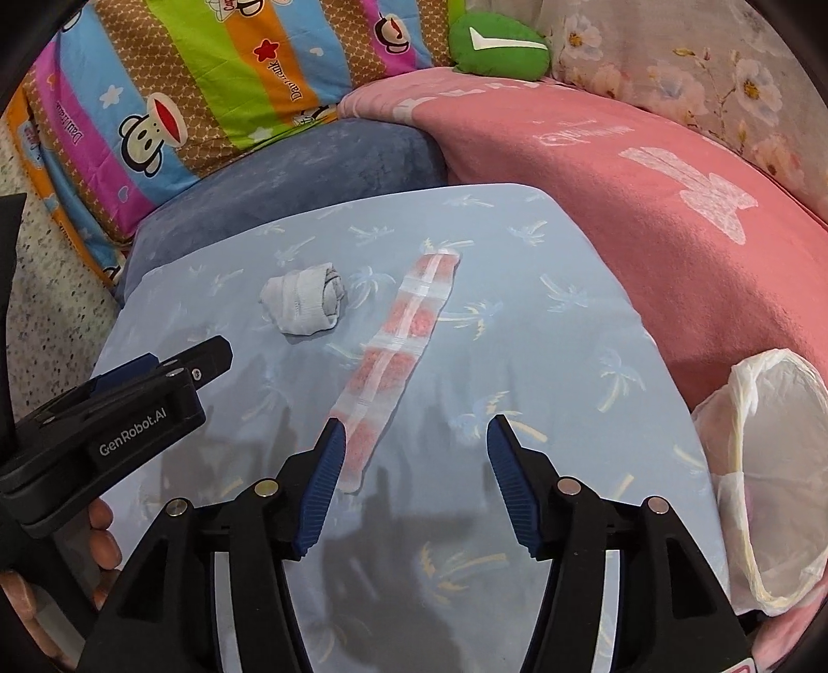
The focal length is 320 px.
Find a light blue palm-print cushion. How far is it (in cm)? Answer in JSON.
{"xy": [543, 332], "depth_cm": 22.3}
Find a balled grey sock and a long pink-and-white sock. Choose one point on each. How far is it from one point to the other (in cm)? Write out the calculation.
Balled grey sock: pixel (305, 306), depth ~ 22.4 cm
Long pink-and-white sock: pixel (398, 357), depth ~ 22.1 cm
Gap across the image ~ 7.9 cm
Depth gap = 22.4 - 22.1 = 0.3 cm
Total distance = sqrt(gap across the image**2 + depth gap**2) = sqrt(7.9**2 + 0.3**2) = 7.9 cm
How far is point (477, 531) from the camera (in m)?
0.152
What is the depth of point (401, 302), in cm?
25.3
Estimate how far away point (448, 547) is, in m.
0.148
